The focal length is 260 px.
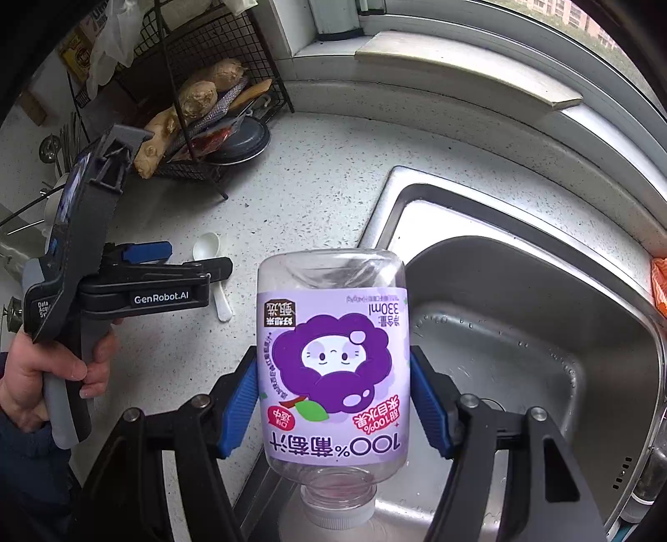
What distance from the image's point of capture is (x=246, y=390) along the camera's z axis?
0.09 m

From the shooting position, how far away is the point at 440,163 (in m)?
0.21

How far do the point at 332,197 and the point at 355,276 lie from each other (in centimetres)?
14.3

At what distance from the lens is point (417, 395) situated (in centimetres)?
9.2

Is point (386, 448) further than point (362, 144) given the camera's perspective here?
No

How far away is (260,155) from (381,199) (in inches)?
6.10

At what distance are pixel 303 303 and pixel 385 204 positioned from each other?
0.472 feet

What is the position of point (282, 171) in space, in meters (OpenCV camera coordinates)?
(-0.054, -0.118, 0.245)

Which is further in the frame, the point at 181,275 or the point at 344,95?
the point at 344,95

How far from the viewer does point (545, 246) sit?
17.6 cm

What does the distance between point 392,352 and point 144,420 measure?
0.318 feet

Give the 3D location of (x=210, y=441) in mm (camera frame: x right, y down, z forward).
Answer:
(-37, 48, 61)

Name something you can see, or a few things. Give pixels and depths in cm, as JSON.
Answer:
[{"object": "purple juice bottle", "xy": [334, 359], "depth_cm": 9.3}]

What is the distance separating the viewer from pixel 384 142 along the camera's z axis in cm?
23.5

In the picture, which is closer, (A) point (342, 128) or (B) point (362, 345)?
(B) point (362, 345)

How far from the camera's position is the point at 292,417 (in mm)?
88

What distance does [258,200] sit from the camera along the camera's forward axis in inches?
9.36

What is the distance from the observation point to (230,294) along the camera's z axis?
0.21 metres
